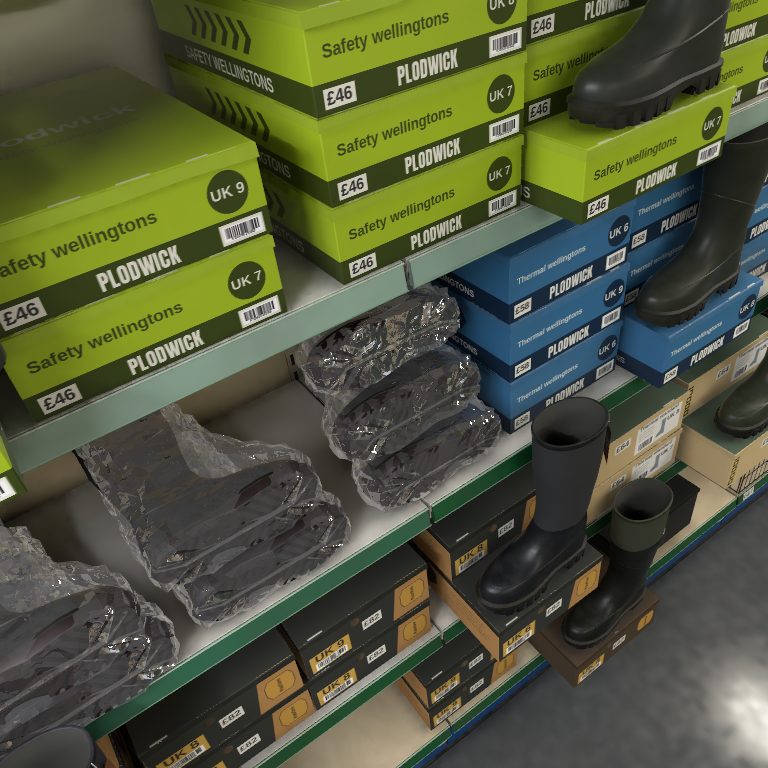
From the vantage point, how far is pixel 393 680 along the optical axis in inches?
59.84

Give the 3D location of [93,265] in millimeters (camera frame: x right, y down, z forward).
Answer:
(-301, -123, 723)

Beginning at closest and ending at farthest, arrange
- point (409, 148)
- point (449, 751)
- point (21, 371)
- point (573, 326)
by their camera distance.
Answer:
point (21, 371) → point (409, 148) → point (573, 326) → point (449, 751)

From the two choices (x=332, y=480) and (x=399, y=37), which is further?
(x=332, y=480)

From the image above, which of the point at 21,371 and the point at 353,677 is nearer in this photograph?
the point at 21,371

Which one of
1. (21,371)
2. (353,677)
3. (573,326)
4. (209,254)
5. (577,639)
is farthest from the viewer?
(577,639)

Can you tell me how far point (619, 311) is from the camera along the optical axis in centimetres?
142.2

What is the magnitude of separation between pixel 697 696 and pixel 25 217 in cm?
211.6

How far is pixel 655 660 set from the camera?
6.904 ft

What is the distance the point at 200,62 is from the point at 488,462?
2.784 feet

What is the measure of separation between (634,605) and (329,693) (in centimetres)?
90.5

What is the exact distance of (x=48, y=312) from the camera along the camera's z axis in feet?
2.361

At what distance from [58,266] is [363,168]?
36.9cm

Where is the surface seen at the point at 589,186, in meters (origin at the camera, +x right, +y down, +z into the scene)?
(0.281, -0.270, 0.955)

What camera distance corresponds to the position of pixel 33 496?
138.0cm

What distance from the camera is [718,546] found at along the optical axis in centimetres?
238.8

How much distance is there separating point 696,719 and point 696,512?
0.629 m

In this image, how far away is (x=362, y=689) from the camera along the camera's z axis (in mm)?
1473

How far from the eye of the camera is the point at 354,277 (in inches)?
36.63

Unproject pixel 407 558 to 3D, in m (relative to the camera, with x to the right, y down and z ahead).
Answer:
(0.048, 0.357, 1.427)

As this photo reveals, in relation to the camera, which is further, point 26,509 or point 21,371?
point 26,509

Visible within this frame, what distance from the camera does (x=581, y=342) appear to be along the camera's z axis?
1398mm

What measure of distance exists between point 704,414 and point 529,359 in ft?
2.482
